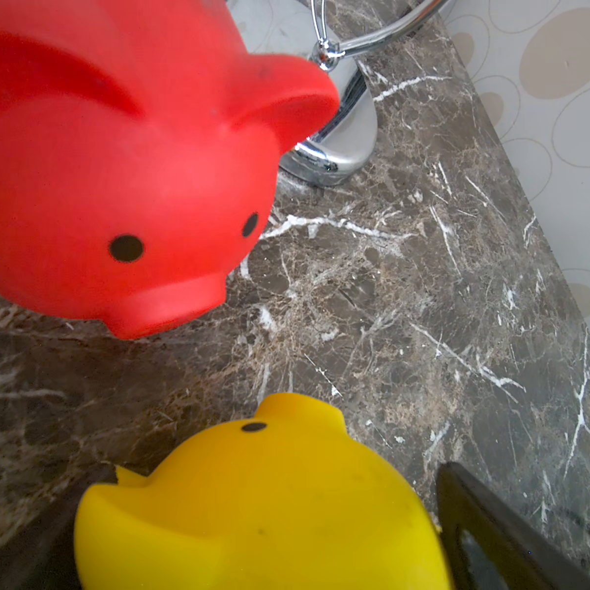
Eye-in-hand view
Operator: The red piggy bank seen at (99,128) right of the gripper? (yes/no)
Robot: No
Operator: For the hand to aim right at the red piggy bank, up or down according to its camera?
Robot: up
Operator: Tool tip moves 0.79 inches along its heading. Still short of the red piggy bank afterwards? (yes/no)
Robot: No
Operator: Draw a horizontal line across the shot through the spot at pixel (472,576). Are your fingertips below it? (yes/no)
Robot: No
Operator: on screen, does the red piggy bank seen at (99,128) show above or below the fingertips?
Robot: Above
